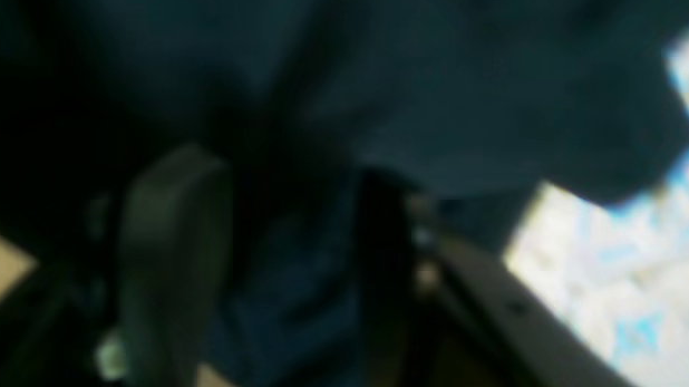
Is the distance from the camera to the point at (x=627, y=242) smaller than the distance from the camera to the point at (x=433, y=257)?
Answer: no
In three-dimensional space, how far apart are the point at (x=639, y=339) and the point at (x=484, y=352)? (Unit: cm) Roughly is fine. Don't use digits.
Answer: twenty-six centimetres
Tell me how far into the scene the point at (x=682, y=327) sits, measured from the camera. (Unit: cm) Roughly is fine. Don't use digits.
Answer: thirty-one centimetres
